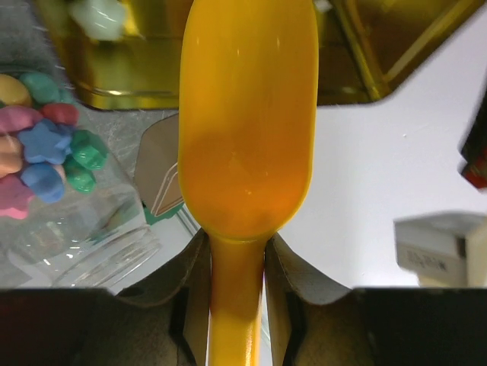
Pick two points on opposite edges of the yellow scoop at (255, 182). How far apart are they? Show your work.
True size ≈ 5.0 cm
Edges: (180, 181), (310, 183)
Size in pixels = √((310 - 180)² + (183 - 181)²) = 130 px
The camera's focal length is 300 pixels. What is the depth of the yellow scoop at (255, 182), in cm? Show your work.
Depth = focal length · true size / size in pixels = 300 · 5.0 / 130 = 11.5 cm
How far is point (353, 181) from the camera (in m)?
0.59
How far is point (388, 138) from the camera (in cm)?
52.9
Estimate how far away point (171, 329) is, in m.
0.05
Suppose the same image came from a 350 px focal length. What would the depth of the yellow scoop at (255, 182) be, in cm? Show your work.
Depth = focal length · true size / size in pixels = 350 · 5.0 / 130 = 13.5 cm
